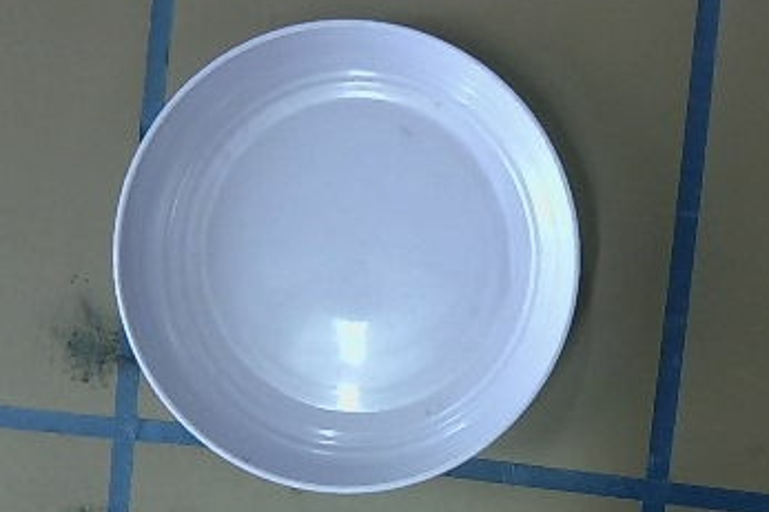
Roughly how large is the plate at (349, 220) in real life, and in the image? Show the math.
True size ≈ 19.9 cm
Edges: (345, 21), (345, 490)
Size in the image = 490 - 21 = 469 px
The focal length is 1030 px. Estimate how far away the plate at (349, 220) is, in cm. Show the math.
Depth = focal length × true size / size in the image = 1030 × 19.9 / 469 = 43.7 cm
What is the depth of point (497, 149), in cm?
44.5
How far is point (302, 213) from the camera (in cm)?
45.6
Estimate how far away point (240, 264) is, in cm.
45.8
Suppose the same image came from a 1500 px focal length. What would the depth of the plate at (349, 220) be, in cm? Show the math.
Depth = focal length × true size / size in the image = 1500 × 19.9 / 469 = 63.6 cm
